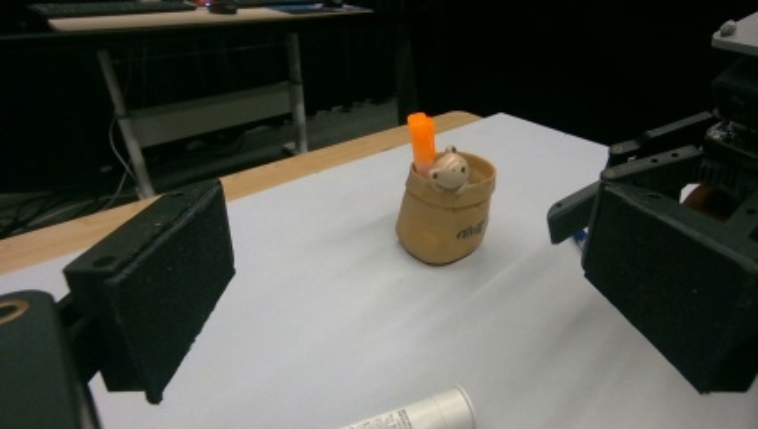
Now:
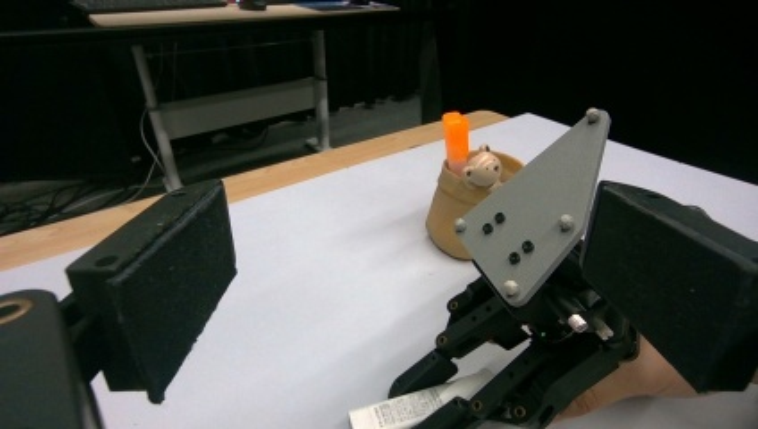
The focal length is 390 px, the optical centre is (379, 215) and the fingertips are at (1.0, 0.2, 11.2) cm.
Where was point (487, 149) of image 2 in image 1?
[453, 150]
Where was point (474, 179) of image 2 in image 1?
[441, 181]
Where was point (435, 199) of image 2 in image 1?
[404, 203]
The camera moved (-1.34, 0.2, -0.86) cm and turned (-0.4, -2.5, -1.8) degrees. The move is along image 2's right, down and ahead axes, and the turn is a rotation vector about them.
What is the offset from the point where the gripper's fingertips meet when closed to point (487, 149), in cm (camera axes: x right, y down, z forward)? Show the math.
Same point in image 1: (453, 150)
Lens distortion: small
Corrected for the turn = (453, 150) rotated by (0.4, 2.5, 1.8) degrees = (473, 149)
Disparity in x = 473 - 487 = -14 px
Pixels from centre = 473 - 379 = 94 px
Depth = (focal length × move right - pixels from centre × move ahead) / disparity = (390 × (-1.34) - 94 × (-0.86)) / (-14) = (-522.6 - (-80.84)) / (-14) = -441.76 / (-14) = 31.6 cm
Right of the camera = (x - centre x) × depth / focal length = (487 - 379) × 31.6 / 390 = 8.8 cm
Down from the camera = (y - centre y) × depth / focal length = (149 - 215) × 31.6 / 390 = -5.3 cm
Offset = (right, down, depth) - fingertips = (8.8, -5.3, 31.6) - (1.0, 0.2, 11.2) = (7.8, -5.5, 20.4) cm
Would closing now pinch that exact spot? no
